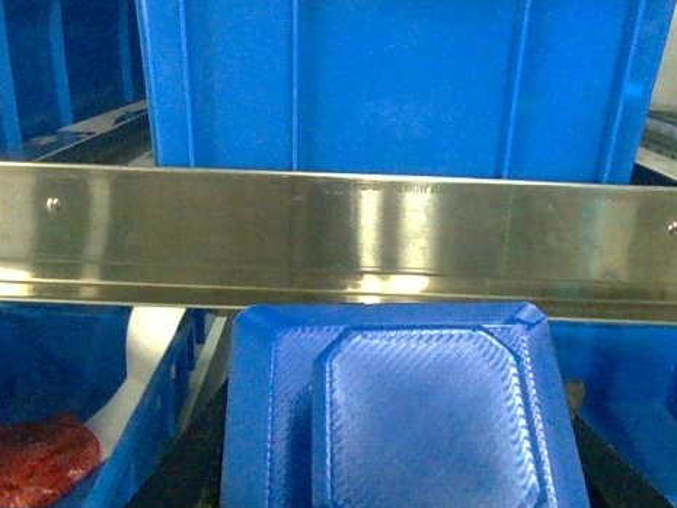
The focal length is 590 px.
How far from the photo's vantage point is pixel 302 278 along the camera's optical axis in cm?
37.6

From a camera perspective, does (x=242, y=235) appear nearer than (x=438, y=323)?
No

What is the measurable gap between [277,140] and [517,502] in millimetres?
327

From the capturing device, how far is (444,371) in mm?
67

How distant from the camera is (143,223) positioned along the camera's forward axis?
0.361 m

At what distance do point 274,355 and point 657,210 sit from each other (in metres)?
0.359

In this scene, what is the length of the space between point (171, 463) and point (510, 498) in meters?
0.039

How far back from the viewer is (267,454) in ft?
0.230

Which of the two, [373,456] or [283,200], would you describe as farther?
[283,200]

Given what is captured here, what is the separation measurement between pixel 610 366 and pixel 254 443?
1117mm

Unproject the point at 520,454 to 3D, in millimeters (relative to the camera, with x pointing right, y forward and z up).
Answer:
(21, 66, -23)

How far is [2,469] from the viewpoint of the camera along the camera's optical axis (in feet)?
2.687

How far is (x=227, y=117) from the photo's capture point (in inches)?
14.27

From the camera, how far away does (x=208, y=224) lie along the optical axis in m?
0.361

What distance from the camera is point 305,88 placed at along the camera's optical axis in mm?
356

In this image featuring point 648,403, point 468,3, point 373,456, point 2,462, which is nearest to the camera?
point 373,456

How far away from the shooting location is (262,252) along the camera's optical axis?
14.52 inches

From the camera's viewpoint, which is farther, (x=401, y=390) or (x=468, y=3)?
(x=468, y=3)

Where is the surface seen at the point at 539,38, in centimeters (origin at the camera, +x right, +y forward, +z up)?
(11.7, 34.6, 12.6)

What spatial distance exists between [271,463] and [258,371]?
11mm

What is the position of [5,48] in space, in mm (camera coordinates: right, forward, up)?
(-221, 392, 137)

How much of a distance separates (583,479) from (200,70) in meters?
0.331

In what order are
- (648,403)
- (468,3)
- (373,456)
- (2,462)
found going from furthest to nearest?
(648,403), (2,462), (468,3), (373,456)
